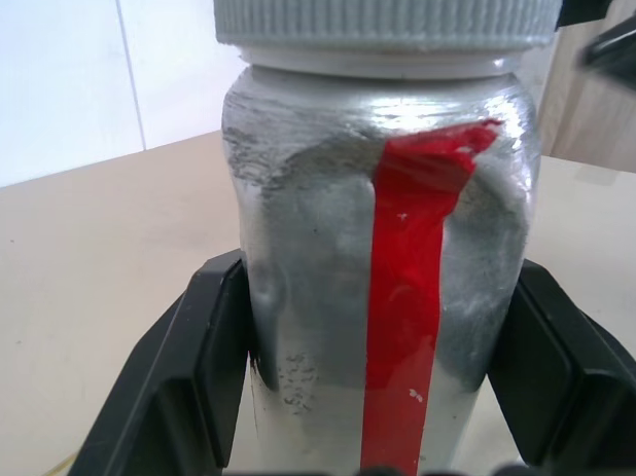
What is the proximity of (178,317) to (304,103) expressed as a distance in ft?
0.13

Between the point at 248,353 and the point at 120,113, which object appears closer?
the point at 248,353

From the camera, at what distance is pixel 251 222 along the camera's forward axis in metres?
0.07

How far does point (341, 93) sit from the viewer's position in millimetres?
57

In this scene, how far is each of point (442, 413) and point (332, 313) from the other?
0.107 feet

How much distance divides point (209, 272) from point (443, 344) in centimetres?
4.4

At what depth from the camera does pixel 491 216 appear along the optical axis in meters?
0.06

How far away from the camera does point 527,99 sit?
2.45 inches

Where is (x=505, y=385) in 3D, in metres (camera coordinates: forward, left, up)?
(0.077, -0.036, -0.028)

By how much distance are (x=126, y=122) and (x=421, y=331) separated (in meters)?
0.65

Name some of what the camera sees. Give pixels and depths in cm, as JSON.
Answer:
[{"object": "jar", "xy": [330, 297], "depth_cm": 6.4}]

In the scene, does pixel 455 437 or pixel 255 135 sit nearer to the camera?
pixel 255 135

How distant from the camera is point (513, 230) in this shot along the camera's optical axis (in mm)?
63

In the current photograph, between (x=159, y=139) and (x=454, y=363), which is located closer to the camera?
(x=454, y=363)

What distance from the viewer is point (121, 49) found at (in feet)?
1.86

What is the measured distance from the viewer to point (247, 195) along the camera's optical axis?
0.06 m

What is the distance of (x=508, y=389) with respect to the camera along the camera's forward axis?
7.6 centimetres

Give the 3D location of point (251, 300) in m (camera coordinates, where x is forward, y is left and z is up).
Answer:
(0.076, 0.012, -0.012)
